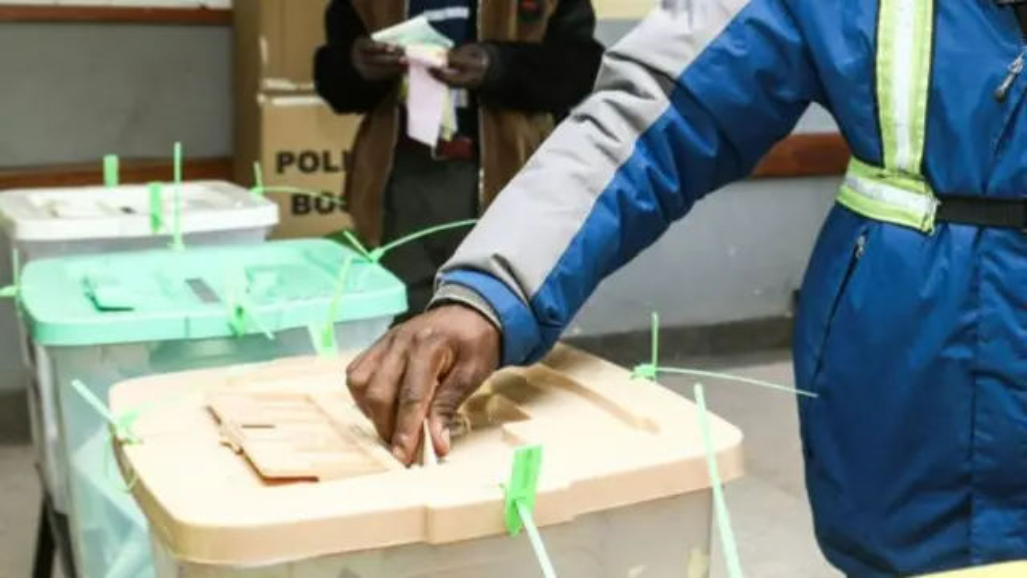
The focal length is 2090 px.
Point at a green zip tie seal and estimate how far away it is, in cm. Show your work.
Location: (698, 373)
Opposite edges: (634, 366), (815, 395)
Span in pixels = √((815 − 634)² + (395 − 366)²) = 183 px
True span ≈ 19.1 cm
Depth = focal length × true span ÷ span in pixels = 2090 × 19.1 ÷ 183 = 218.1 cm
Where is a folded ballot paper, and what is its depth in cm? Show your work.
Location: (421, 79)
Opposite edges: (411, 20), (437, 142)
Span in pixels = √((437 − 411)² + (142 − 20)²) = 125 px
True span ≈ 20.6 cm
Depth = focal length × true span ÷ span in pixels = 2090 × 20.6 ÷ 125 = 344.4 cm
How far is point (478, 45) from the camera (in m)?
3.439
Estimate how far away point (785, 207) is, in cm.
500.9
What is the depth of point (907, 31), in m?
2.099
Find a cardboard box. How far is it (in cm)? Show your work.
Location: (299, 161)
Opposite edges: (280, 95), (321, 235)
Span in pixels = √((321 − 280)² + (235 − 95)²) = 146 px
True span ≈ 27.8 cm
Depth = focal length × true span ÷ span in pixels = 2090 × 27.8 ÷ 146 = 398.0 cm
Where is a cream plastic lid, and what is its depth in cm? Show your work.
Location: (361, 472)
Opposite edges: (121, 468), (737, 439)
Span in pixels = √((737 − 121)² + (468 − 439)²) = 617 px
True span ≈ 59.2 cm
Depth = focal length × true span ÷ span in pixels = 2090 × 59.2 ÷ 617 = 200.5 cm
